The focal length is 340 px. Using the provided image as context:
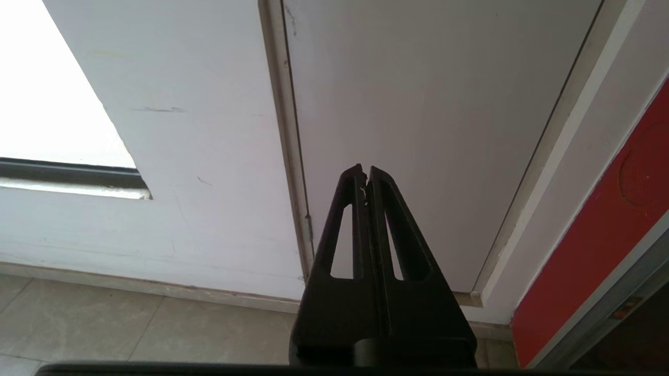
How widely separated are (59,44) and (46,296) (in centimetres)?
103.3

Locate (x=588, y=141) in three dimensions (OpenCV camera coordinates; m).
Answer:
(0.457, -0.092, 0.606)

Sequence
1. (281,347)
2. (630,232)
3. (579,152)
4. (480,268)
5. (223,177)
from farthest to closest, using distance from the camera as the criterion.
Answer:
(281,347), (480,268), (223,177), (579,152), (630,232)

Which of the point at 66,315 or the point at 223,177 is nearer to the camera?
the point at 223,177

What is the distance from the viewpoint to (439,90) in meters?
0.621

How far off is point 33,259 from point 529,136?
1.644 m

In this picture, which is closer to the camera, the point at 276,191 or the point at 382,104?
the point at 382,104

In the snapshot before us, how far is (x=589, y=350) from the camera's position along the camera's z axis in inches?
29.39

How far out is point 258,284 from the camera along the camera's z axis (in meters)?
1.125

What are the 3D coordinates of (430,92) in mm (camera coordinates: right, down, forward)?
(177, -184, 627)

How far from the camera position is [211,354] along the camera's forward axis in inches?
43.54

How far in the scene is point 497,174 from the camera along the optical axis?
722mm

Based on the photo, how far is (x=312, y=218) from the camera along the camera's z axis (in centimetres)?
91.0

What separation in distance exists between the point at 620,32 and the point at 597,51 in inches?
1.46

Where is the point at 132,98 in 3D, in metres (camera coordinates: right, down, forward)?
(-0.421, -0.195, 0.707)

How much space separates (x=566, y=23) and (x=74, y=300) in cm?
165.3

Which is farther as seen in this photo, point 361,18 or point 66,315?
point 66,315

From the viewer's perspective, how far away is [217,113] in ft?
2.289

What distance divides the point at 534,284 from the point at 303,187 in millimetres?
646

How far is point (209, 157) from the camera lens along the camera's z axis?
30.81 inches

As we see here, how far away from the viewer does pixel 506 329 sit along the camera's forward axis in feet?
3.491

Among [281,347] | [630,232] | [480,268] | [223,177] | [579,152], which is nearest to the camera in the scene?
[630,232]

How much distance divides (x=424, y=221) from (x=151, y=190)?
2.329ft
